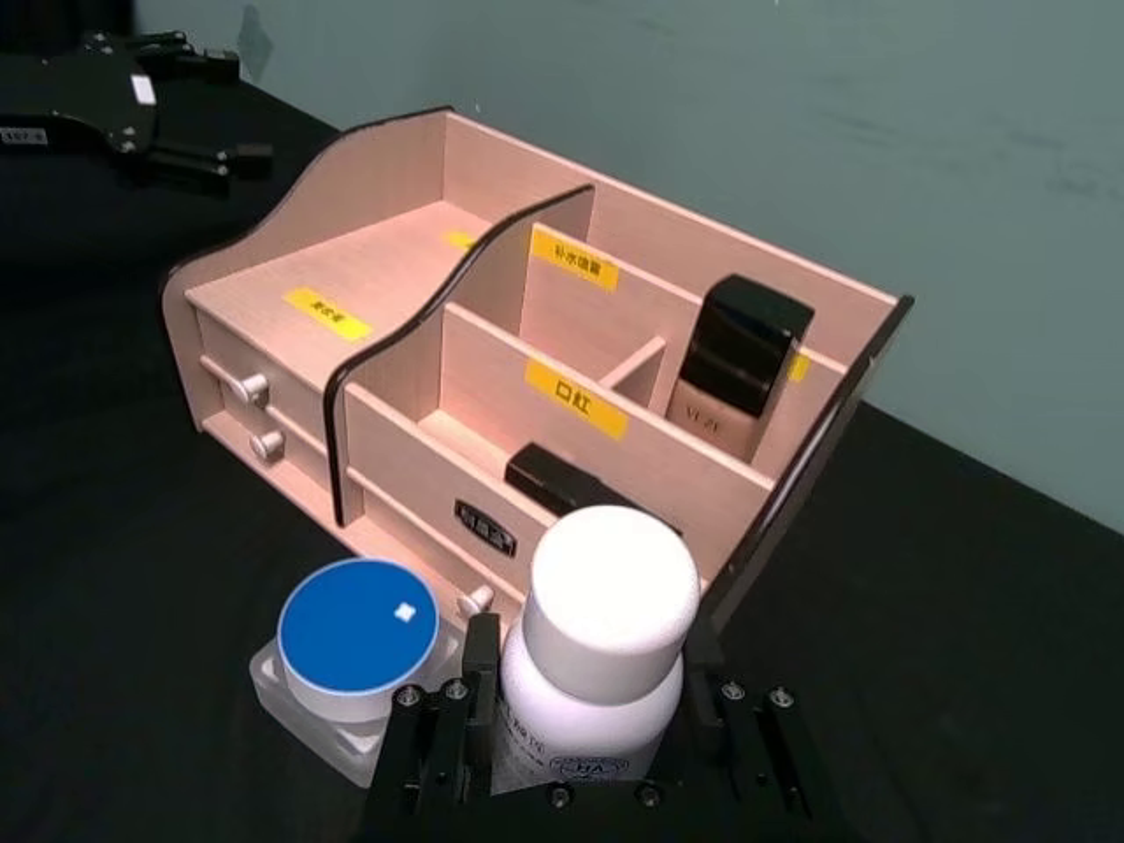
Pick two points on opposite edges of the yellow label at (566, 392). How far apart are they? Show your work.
Real size ≈ 5.0 cm
Opposite edges: (527, 367), (626, 430)
Apparent size = √((626 - 527)² + (430 - 367)²) = 117 px
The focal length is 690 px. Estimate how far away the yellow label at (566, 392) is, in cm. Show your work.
Depth = focal length · real size / apparent size = 690 · 5.0 / 117 = 29.5 cm
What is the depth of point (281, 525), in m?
0.326
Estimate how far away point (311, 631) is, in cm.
23.2
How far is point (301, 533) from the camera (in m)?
0.325
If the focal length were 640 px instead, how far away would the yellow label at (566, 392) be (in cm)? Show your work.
Depth = focal length · real size / apparent size = 640 · 5.0 / 117 = 27.4 cm
